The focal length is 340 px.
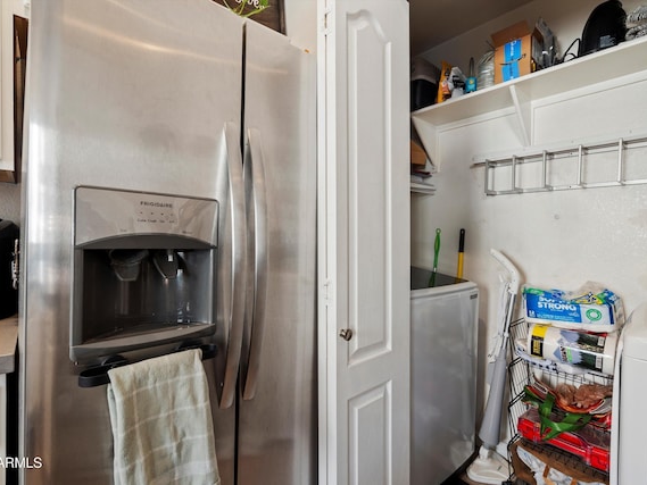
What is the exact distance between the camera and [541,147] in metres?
1.69

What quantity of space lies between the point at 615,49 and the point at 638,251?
2.73ft

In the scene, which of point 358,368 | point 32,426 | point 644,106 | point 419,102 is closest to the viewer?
point 32,426

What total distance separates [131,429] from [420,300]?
1.08m

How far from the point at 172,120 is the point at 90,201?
264mm

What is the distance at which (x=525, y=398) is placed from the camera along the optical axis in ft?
5.13

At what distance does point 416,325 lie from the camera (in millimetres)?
1424

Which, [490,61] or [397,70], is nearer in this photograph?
[397,70]

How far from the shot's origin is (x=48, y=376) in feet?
2.13

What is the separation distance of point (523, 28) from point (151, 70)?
160cm

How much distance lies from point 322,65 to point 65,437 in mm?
1121

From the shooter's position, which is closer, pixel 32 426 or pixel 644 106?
pixel 32 426

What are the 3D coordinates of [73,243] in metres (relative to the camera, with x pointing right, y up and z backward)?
(-0.48, 0.00, -0.67)

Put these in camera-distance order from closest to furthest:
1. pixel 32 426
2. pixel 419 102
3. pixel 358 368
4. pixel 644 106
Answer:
pixel 32 426, pixel 358 368, pixel 644 106, pixel 419 102

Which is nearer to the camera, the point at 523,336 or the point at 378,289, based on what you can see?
the point at 378,289

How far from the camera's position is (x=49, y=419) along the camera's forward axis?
2.14 feet

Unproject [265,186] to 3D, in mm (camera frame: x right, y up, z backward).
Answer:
(-163, 157, -971)

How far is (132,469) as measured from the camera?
69cm

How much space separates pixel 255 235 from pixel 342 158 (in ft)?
1.20

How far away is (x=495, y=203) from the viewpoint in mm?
1903

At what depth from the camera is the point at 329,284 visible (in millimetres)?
1038

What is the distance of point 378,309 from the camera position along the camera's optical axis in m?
1.19

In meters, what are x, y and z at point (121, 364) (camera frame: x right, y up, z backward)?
(-0.42, -0.25, -0.72)
